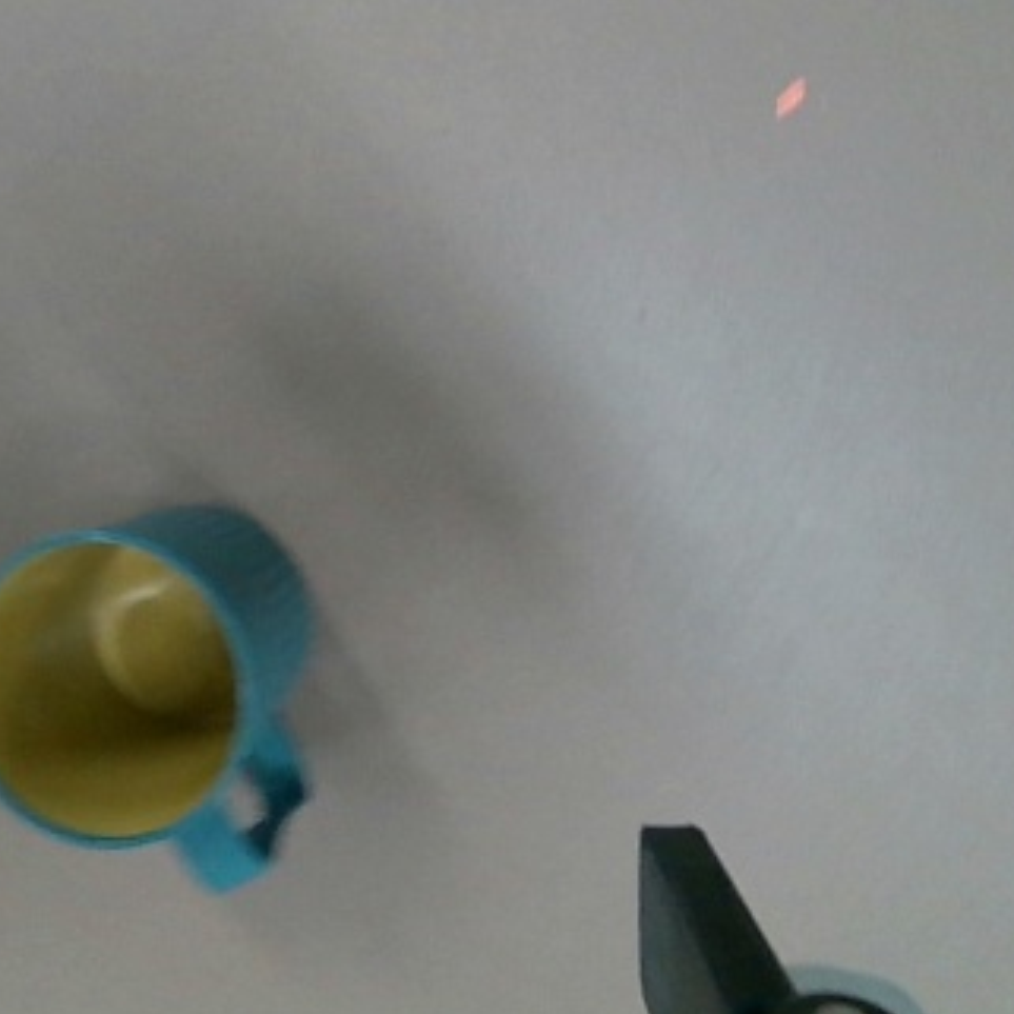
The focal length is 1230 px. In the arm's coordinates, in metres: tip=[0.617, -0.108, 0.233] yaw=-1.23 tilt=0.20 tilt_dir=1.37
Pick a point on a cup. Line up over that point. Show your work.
Cup: at (134, 652)
Where the gripper would land: (442, 580)
Error right in the picture ≈ -0.102 m
Error up in the picture ≈ -0.024 m
Picture right, in the arm's axes = (cos(yaw), sin(yaw)) = (cos(-1.23), sin(-1.23)) = (0.334, -0.942)
Picture up, in the arm's axes = (-sin(yaw), cos(yaw)) = (0.942, 0.334)
Move = error right · picture right + error up · picture up = -0.102 · (0.334, -0.942) + (-0.024) · (0.942, 0.334) = (-0.057, 0.088) m
New position = tip + move = (0.617, -0.108) + (-0.057, 0.088) = (0.560, -0.020) m
Distance to move = √((-0.057)² + 0.088²) = 0.105 m
Lined up already (within 0.02 m)? 0.105 ≥ 0.02, so no
